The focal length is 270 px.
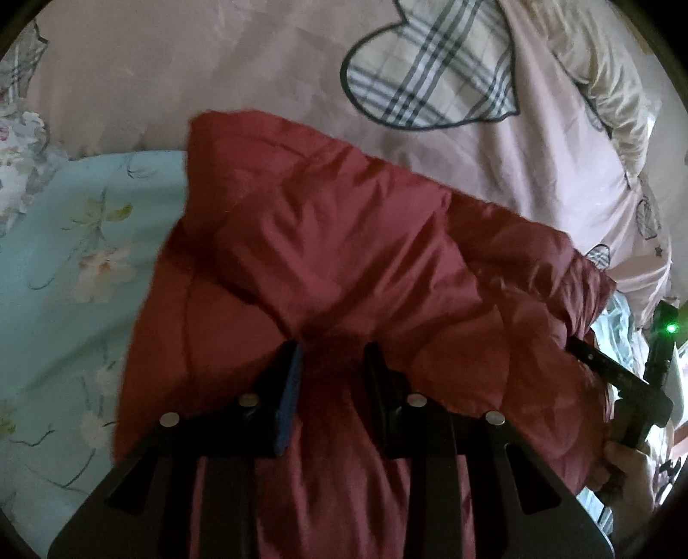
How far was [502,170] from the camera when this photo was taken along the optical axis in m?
0.254

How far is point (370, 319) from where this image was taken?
0.123m

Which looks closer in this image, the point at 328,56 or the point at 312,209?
the point at 312,209

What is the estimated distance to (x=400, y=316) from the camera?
0.127m

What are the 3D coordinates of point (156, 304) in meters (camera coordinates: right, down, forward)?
(-0.080, 0.010, 0.101)

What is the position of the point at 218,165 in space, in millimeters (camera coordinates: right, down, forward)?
(-48, -49, 98)

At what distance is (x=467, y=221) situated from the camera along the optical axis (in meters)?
0.169

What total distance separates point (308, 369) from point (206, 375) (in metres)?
0.043

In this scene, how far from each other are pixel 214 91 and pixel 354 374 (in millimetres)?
254

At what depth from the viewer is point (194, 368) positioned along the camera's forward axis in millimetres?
90

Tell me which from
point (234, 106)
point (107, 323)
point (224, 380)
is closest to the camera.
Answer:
point (224, 380)

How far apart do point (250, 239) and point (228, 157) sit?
0.038 metres

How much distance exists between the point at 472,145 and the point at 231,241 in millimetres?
268

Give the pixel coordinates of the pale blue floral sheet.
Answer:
(65, 267)

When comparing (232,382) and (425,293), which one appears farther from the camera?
(425,293)

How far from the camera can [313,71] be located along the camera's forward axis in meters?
0.173

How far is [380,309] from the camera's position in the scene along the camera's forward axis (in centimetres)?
12.5

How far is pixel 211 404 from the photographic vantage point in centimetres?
8.4
